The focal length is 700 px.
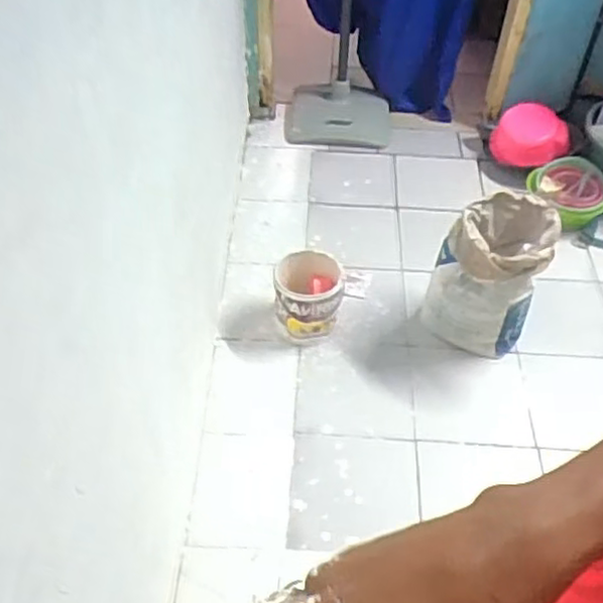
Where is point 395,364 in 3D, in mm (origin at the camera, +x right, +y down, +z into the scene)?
(238, 159, 1774)

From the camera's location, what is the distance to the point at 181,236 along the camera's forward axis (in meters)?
1.922

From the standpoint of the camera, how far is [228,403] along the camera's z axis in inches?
69.77

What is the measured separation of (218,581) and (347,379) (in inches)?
22.25

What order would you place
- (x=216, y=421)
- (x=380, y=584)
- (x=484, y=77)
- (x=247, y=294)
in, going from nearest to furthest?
(x=380, y=584)
(x=216, y=421)
(x=247, y=294)
(x=484, y=77)

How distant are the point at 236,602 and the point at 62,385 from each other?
2.138 feet

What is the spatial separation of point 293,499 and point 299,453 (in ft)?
0.384

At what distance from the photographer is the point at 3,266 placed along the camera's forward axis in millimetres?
2129

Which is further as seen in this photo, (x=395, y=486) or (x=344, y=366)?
(x=344, y=366)

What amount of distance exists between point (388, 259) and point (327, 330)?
43.7cm

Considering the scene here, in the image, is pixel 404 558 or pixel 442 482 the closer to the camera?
pixel 404 558

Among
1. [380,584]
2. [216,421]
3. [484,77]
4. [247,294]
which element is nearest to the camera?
[380,584]

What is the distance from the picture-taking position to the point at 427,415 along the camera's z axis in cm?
168.9

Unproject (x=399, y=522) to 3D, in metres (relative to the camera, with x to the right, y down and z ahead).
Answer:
(0.210, 0.474, 1.506)

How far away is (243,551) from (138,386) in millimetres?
492

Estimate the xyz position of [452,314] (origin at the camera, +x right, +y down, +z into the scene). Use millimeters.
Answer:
(371, 31, 1724)

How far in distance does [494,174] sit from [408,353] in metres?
0.758

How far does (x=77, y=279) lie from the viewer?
173.7 cm

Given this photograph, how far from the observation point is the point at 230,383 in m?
1.781

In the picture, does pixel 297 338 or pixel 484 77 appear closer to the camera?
pixel 297 338

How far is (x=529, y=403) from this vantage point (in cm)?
169.9

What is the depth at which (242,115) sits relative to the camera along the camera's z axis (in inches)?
84.52

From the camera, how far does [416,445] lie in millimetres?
1631
